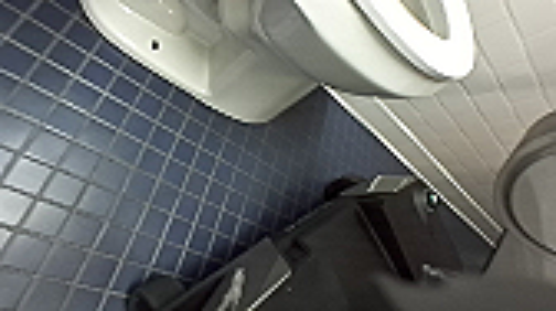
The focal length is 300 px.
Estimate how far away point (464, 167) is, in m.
1.210
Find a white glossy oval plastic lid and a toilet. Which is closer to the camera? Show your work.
White glossy oval plastic lid: at (441, 54), depth: about 42.2 cm
Toilet: at (246, 51), depth: about 57.5 cm
Comparison: 42.2 < 57.5
Answer: white glossy oval plastic lid
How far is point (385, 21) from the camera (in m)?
0.341
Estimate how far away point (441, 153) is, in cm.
117.9
